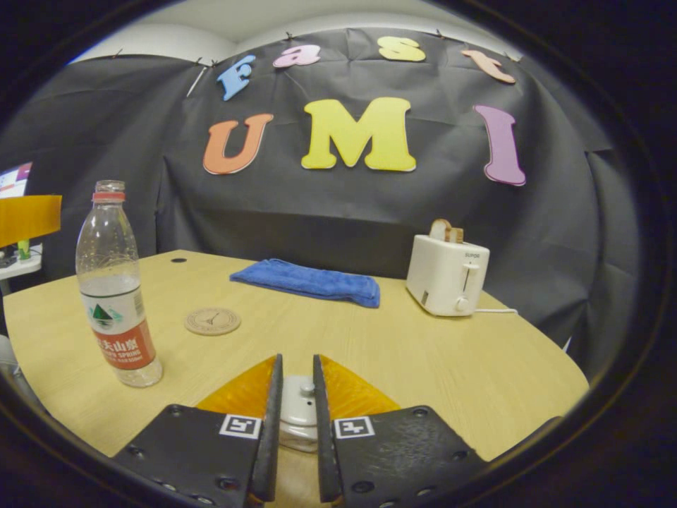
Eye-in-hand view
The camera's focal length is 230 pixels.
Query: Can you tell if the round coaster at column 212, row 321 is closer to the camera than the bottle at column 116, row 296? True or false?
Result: false
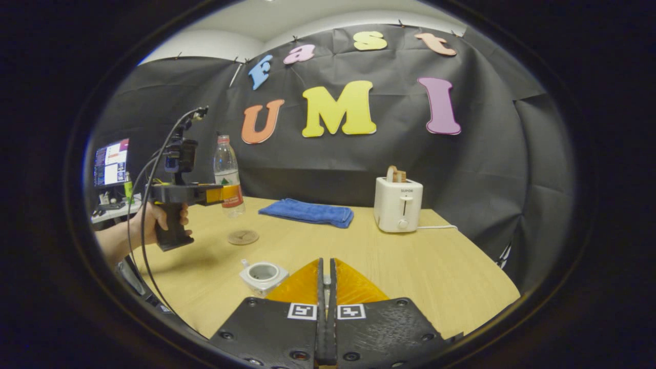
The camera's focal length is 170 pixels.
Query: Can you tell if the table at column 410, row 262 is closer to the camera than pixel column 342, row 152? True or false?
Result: true
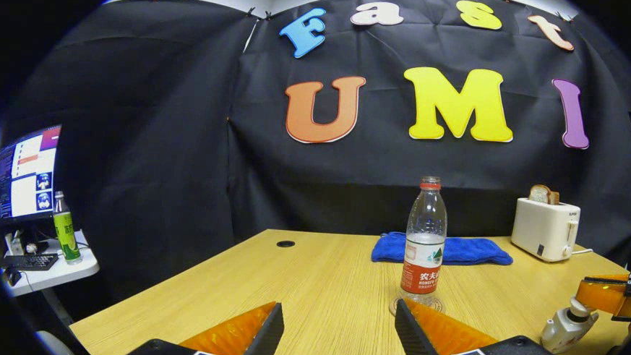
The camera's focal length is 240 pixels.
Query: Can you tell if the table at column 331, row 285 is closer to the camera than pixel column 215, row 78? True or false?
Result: true
